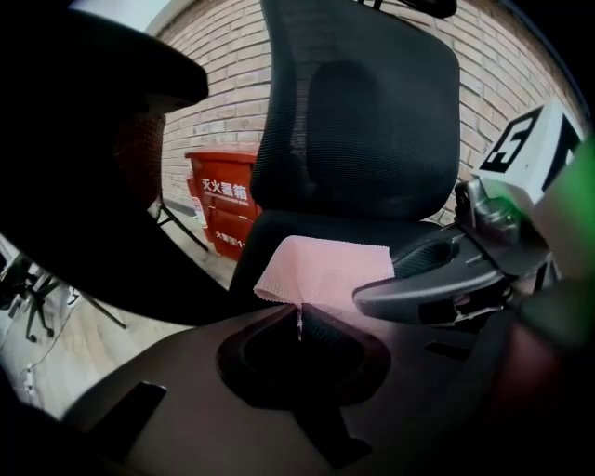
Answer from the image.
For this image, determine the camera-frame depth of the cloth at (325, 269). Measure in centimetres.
13.5
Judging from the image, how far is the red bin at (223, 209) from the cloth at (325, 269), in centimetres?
49.0
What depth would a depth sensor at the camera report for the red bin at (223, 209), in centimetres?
49.4
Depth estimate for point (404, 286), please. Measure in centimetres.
7.6
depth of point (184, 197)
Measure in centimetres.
88.8
